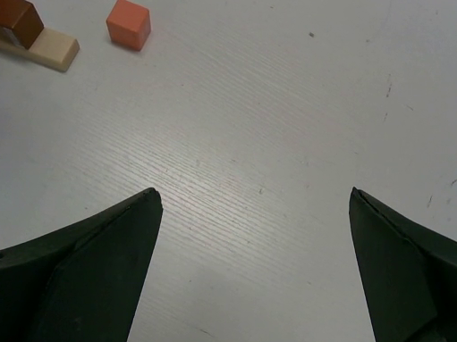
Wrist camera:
[request] The small orange cube at (x=129, y=19) is fixed in place; which horizontal direction should the block at (x=12, y=14) be shifted to reach it?
1: right
2: left
[reply] 1
[request] Is the small orange cube at (x=129, y=19) small enough across to fit between gripper fingers set to 0.8 inches?
1: Yes
2: No
[reply] 2
